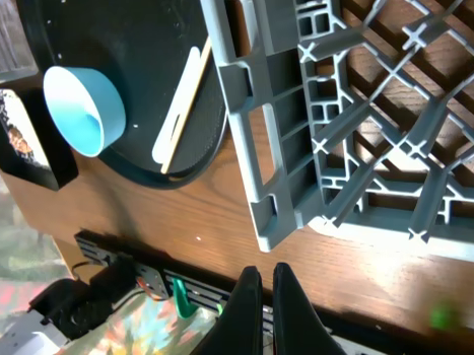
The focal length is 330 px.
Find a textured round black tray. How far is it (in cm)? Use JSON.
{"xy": [121, 31], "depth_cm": 37.5}
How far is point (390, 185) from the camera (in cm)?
27.3
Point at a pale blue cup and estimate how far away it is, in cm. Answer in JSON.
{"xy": [84, 115], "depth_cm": 46.9}
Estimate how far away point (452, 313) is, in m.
0.305
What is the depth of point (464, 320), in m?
0.300
